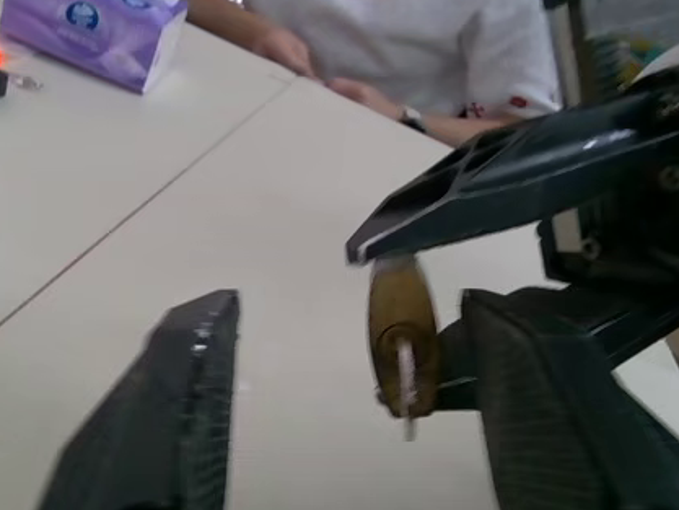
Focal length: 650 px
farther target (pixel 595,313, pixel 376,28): pixel 376,28
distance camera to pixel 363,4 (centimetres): 89
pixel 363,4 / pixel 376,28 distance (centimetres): 4
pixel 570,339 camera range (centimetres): 8
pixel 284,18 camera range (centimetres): 93
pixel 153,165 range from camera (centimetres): 41
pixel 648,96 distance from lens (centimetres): 13
